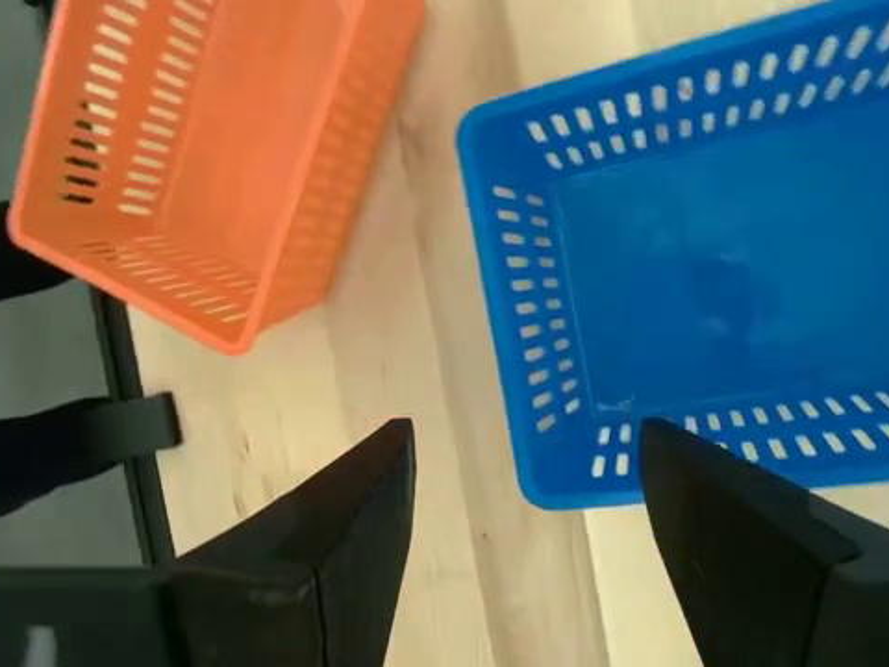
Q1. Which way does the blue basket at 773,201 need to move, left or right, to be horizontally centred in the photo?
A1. left

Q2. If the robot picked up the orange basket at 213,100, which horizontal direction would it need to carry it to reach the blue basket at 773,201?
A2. right

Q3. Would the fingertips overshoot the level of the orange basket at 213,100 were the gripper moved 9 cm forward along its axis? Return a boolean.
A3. false

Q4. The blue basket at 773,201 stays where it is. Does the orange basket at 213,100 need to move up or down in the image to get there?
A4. down

